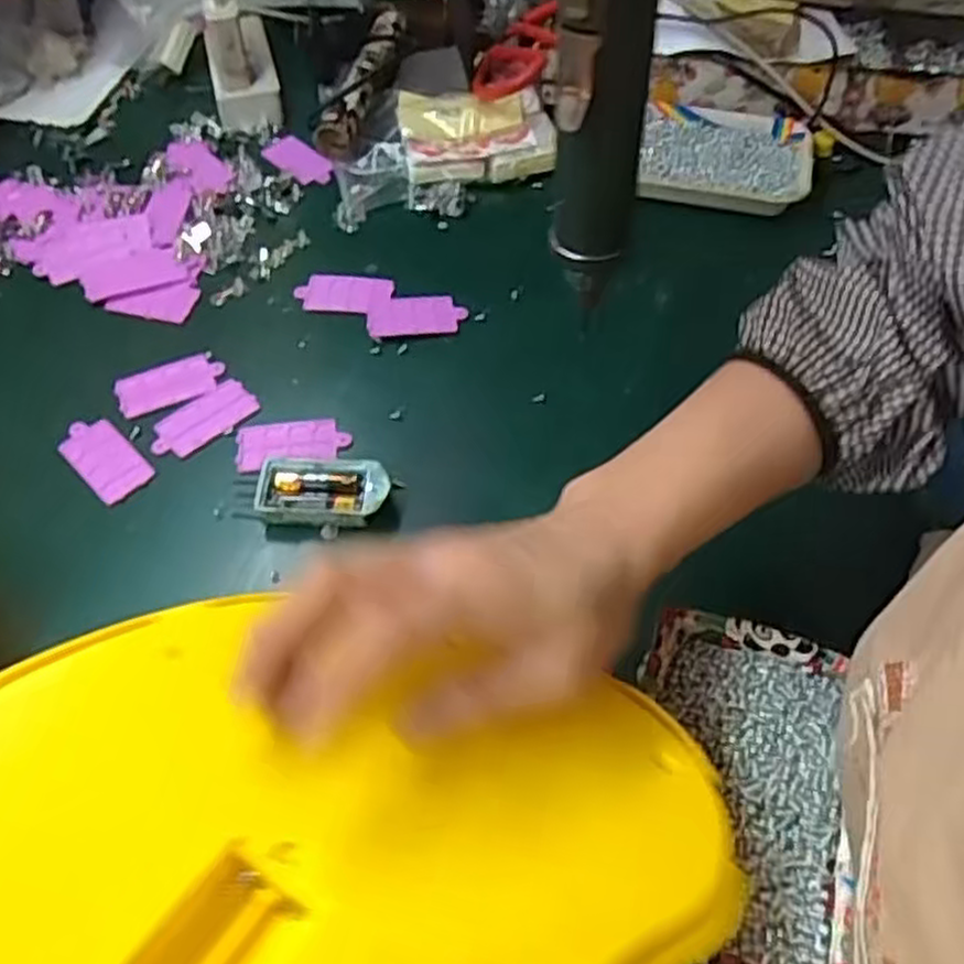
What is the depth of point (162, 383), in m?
0.553
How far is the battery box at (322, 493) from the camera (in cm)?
48.1
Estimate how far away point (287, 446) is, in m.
0.511
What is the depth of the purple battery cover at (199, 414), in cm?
52.7
